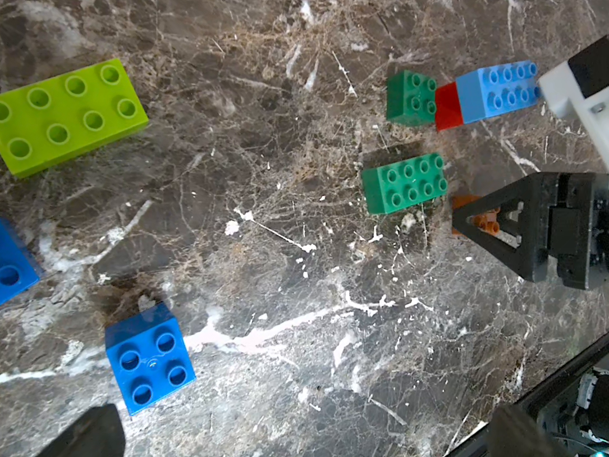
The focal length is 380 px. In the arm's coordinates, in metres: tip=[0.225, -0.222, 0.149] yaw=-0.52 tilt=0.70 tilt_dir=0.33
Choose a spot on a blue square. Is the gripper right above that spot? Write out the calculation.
Blue square: pixel (149, 356)
Spot straight below the gripper: (182, 316)
Error right in the image ≈ -0.022 m
Error up in the image ≈ -0.007 m
Image right, in the arm's axes = (cos(yaw), sin(yaw)) = (cos(-0.52), sin(-0.52)) = (0.868, -0.497)
Image up, in the arm's axes = (-sin(yaw), cos(yaw)) = (0.497, 0.868)
Move = error right · image right + error up · image up = -0.022 · (0.868, -0.497) + (-0.007) · (0.497, 0.868) = (-0.023, 0.005) m
Goal = tip + move = (0.225, -0.222) + (-0.023, 0.005) = (0.202, -0.217) m
Length of the move = √((-0.023)² + 0.005²) = 0.024 m
Lined up (within 0.02 m)? 0.024 ≥ 0.02, so no
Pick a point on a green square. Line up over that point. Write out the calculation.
Green square: pixel (411, 97)
Spot straight below the gripper: (182, 316)
Error right in the image ≈ 0.161 m
Error up in the image ≈ 0.139 m
Image right, in the arm's axes = (cos(yaw), sin(yaw)) = (cos(-0.52), sin(-0.52)) = (0.868, -0.497)
Image up, in the arm's axes = (-sin(yaw), cos(yaw)) = (0.497, 0.868)
Move = error right · image right + error up · image up = 0.161 · (0.868, -0.497) + 0.139 · (0.497, 0.868) = (0.209, 0.041) m
Goal = tip + move = (0.225, -0.222) + (0.209, 0.041) = (0.434, -0.181) m
Length of the move = √(0.209² + 0.041²) = 0.213 m
Lined up already (within 0.02 m)? 0.213 ≥ 0.02, so no
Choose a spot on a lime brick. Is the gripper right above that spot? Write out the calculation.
Lime brick: pixel (62, 115)
Spot straight below the gripper: (182, 316)
Error right in the image ≈ -0.059 m
Error up in the image ≈ 0.097 m
Image right, in the arm's axes = (cos(yaw), sin(yaw)) = (cos(-0.52), sin(-0.52)) = (0.868, -0.497)
Image up, in the arm's axes = (-sin(yaw), cos(yaw)) = (0.497, 0.868)
Move = error right · image right + error up · image up = -0.059 · (0.868, -0.497) + 0.097 · (0.497, 0.868) = (-0.003, 0.114) m
Goal = tip + move = (0.225, -0.222) + (-0.003, 0.114) = (0.222, -0.108) m
Length of the move = √((-0.003)² + 0.114²) = 0.114 m
Lined up (within 0.02 m)? 0.114 ≥ 0.02, so no
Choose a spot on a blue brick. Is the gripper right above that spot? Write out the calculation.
Blue brick: pixel (495, 88)
Spot straight below the gripper: (182, 316)
Error right in the image ≈ 0.202 m
Error up in the image ≈ 0.139 m
Image right, in the arm's axes = (cos(yaw), sin(yaw)) = (cos(-0.52), sin(-0.52)) = (0.868, -0.497)
Image up, in the arm's axes = (-sin(yaw), cos(yaw)) = (0.497, 0.868)
Move = error right · image right + error up · image up = 0.202 · (0.868, -0.497) + 0.139 · (0.497, 0.868) = (0.244, 0.020) m
Goal = tip + move = (0.225, -0.222) + (0.244, 0.020) = (0.469, -0.202) m
Length of the move = √(0.244² + 0.020²) = 0.245 m
Lined up (within 0.02 m)? 0.245 ≥ 0.02, so no
